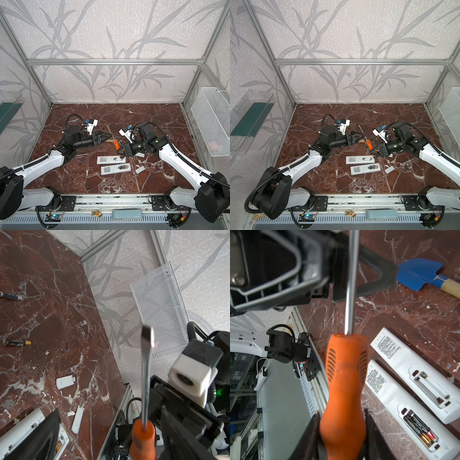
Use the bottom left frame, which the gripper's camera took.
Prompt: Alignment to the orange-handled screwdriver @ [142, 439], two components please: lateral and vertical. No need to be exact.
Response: 3 centimetres right, 3 centimetres down

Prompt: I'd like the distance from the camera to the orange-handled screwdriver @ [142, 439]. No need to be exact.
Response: 11 centimetres

